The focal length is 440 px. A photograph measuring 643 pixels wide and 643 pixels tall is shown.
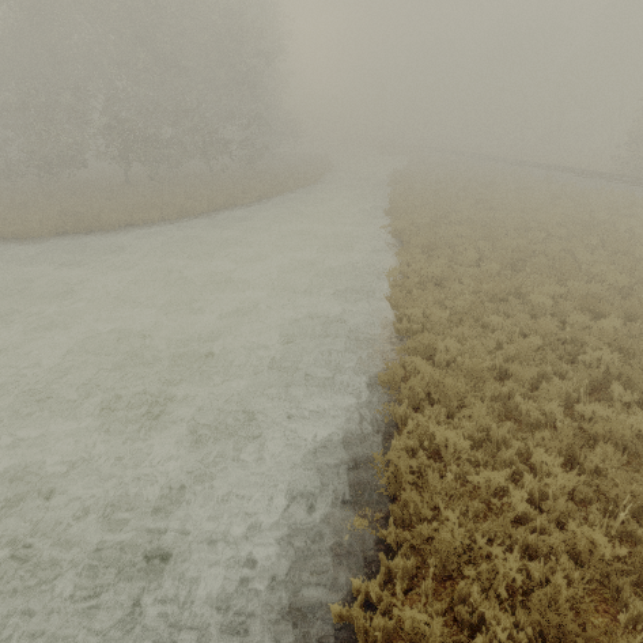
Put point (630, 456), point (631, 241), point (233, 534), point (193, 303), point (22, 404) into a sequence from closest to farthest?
point (233, 534) → point (630, 456) → point (22, 404) → point (193, 303) → point (631, 241)

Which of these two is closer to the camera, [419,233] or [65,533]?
[65,533]

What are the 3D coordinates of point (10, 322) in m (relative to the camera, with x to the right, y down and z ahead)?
(-8.89, 0.02, 12.61)

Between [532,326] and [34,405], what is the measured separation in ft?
34.7

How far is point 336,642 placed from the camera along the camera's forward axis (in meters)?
4.48

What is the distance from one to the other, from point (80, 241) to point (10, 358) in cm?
1107

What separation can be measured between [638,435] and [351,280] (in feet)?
30.5

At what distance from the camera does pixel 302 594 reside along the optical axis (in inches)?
196

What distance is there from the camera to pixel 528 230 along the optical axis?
56.2 feet

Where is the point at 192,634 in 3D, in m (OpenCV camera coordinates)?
(-1.37, 3.33, 4.74)

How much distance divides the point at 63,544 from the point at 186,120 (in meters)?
32.7

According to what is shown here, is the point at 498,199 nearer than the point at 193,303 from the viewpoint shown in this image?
No

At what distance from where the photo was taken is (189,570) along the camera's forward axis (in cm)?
546

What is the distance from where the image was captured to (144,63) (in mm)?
28486

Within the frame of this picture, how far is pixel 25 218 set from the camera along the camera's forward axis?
22896 millimetres

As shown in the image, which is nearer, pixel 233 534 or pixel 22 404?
pixel 233 534

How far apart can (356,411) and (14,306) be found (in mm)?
11849

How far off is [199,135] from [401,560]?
34568 mm

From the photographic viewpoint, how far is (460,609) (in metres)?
4.42

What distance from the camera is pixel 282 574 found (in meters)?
5.26

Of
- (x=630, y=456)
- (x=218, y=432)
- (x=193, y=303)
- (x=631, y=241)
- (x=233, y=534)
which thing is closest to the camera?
(x=233, y=534)

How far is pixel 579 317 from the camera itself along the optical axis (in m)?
9.88
